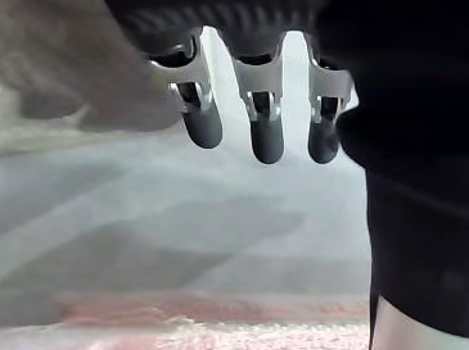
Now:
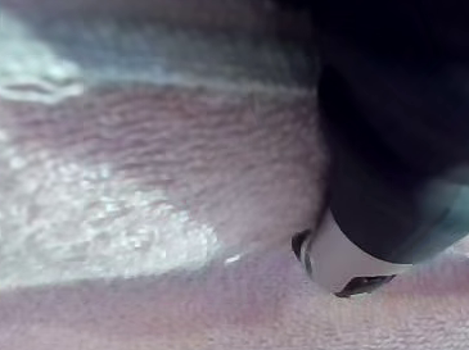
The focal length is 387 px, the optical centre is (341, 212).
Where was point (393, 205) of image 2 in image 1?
moved
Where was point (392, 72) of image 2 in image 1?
on the gripper
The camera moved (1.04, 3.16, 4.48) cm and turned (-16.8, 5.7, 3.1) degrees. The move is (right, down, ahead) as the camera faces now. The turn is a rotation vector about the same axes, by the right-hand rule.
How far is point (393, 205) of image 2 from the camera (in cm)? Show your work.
Match in image 1: it moved, so can't triangulate
Depth by eye ≈ 7.0 cm
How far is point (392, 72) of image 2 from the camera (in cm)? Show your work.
Match in image 1: it moves with the camera, so can't triangulate
Depth by eye ≈ 6.1 cm
